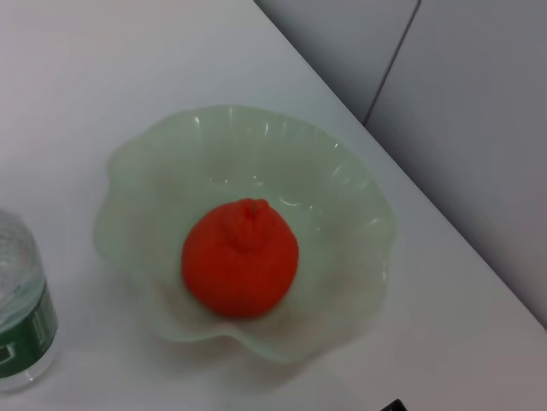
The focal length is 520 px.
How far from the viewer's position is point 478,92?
452 millimetres

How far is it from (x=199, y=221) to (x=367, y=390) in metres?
0.169

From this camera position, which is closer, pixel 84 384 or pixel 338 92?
pixel 84 384

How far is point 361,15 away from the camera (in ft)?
1.731

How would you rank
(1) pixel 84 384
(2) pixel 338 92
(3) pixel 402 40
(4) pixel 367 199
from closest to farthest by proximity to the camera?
(1) pixel 84 384
(4) pixel 367 199
(3) pixel 402 40
(2) pixel 338 92

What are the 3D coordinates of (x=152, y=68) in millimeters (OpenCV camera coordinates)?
(-127, -139, 523)

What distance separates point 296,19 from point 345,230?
1.008 feet

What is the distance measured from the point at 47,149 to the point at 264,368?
25.3 cm

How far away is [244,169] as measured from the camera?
44.3cm

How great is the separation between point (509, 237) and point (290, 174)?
0.669 ft

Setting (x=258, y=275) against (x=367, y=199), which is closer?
(x=258, y=275)

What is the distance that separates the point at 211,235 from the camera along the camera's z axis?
1.149 feet

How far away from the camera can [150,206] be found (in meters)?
0.386

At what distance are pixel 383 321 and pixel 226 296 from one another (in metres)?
0.130

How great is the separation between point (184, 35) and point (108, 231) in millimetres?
294

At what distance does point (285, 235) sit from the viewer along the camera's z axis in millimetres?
364

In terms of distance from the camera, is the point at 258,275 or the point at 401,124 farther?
the point at 401,124

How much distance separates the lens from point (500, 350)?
40.7 centimetres

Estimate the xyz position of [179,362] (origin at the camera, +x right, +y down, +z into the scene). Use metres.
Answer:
(-0.066, 0.104, 0.346)

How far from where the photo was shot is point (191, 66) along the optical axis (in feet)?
1.764

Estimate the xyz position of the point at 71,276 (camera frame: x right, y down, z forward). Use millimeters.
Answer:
(-147, 49, 368)

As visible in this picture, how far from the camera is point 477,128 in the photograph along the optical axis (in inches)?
18.19

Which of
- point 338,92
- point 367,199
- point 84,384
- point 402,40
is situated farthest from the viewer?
point 338,92
